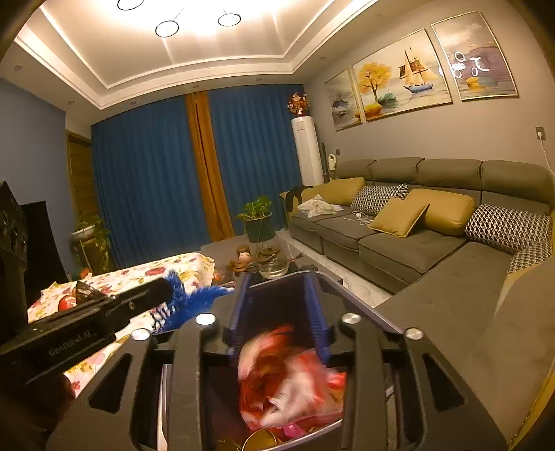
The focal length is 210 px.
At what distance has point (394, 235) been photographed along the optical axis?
52.20 inches

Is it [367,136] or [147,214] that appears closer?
[367,136]

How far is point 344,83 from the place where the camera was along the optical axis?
88.47 inches

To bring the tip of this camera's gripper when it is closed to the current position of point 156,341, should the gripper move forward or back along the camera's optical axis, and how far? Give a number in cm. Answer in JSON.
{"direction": "back", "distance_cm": 6.3}

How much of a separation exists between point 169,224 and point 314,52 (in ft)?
10.171

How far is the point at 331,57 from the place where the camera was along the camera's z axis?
7.055ft

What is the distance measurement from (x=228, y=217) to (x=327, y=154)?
183.2 cm

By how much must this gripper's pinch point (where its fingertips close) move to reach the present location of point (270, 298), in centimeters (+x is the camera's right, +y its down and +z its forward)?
(-1.0, 6.7, 17.3)

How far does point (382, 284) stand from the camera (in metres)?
1.295

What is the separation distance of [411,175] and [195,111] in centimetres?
294.4

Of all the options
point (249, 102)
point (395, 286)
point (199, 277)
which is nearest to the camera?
point (199, 277)

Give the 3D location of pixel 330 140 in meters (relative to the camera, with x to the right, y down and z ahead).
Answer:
(0.822, -1.329, 3.016)

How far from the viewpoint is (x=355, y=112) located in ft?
7.549

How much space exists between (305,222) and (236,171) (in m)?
1.451

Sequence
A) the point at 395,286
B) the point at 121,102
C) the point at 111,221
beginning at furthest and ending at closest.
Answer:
the point at 111,221 → the point at 121,102 → the point at 395,286

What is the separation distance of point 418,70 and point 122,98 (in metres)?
3.487

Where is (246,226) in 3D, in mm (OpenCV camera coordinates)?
(-184, -6, 1320)

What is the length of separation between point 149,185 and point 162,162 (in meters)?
0.385

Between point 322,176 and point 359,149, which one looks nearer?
point 359,149

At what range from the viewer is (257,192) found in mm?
3214

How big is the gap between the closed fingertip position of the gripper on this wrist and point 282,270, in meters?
0.830

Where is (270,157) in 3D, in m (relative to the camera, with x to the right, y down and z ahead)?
(-0.094, -1.073, 3.186)

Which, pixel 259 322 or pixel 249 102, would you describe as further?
pixel 249 102

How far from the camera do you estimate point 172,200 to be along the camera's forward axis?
282.8cm

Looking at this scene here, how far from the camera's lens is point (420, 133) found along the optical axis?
5.079 ft

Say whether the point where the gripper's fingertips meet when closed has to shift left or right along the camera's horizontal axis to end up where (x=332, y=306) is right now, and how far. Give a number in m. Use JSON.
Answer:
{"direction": "right", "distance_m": 0.023}

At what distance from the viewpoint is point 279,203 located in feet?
10.963
